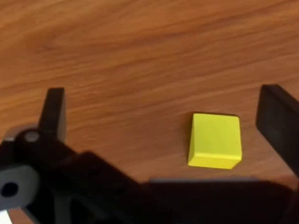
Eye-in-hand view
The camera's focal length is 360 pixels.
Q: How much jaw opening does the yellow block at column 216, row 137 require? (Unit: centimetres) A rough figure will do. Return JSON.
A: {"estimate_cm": 3}
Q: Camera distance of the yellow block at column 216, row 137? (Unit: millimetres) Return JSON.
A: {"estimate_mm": 242}
